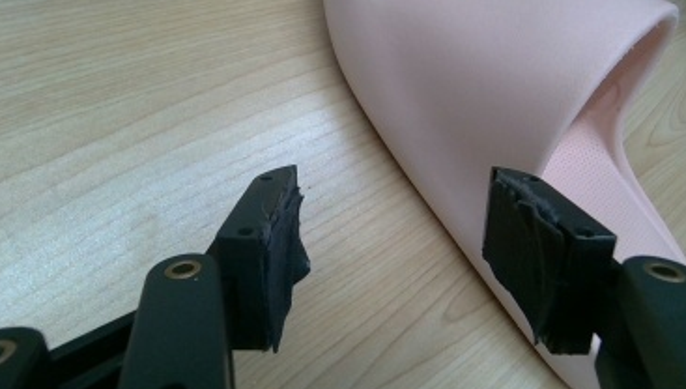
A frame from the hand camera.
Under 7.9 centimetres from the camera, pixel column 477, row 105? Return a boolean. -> False
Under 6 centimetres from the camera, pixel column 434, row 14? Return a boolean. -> False
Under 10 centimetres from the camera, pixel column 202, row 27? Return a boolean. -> False
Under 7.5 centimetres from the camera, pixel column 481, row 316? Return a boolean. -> False
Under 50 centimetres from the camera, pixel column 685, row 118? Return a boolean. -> True
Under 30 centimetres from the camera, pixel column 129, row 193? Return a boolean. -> True
